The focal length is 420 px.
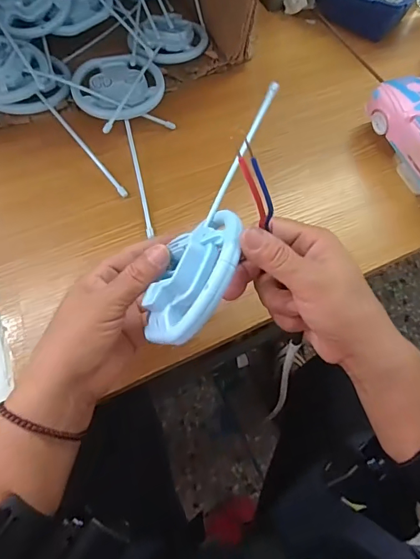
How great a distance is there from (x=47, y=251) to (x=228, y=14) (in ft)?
1.14

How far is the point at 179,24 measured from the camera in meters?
0.50

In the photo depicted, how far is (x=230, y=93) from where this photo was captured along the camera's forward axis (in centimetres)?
51.4

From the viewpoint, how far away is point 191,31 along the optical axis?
505 millimetres

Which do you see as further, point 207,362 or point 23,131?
point 207,362

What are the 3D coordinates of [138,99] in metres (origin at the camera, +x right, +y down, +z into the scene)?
(-0.083, -0.212, 0.469)

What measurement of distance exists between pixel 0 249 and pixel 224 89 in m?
0.32

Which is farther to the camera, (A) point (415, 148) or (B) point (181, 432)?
(B) point (181, 432)

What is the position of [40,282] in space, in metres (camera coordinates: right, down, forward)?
(-0.156, -0.004, 0.416)

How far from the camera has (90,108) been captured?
47.1 cm

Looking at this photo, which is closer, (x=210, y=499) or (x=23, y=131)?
(x=23, y=131)

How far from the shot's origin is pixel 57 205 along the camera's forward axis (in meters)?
0.45

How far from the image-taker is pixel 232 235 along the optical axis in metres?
0.27

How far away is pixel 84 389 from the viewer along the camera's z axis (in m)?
0.31

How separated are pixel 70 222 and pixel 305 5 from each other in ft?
1.51

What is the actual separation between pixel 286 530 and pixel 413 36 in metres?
0.69

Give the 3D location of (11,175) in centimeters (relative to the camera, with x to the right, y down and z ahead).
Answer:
(-21.2, -11.7, 46.0)

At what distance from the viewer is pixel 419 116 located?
0.39 m

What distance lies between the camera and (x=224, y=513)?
1.04m

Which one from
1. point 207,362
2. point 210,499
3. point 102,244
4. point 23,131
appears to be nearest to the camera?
point 102,244

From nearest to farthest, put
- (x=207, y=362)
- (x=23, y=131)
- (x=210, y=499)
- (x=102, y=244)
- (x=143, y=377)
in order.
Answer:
(x=143, y=377)
(x=102, y=244)
(x=23, y=131)
(x=210, y=499)
(x=207, y=362)

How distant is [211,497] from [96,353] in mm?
862

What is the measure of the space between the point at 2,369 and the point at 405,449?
0.31 meters
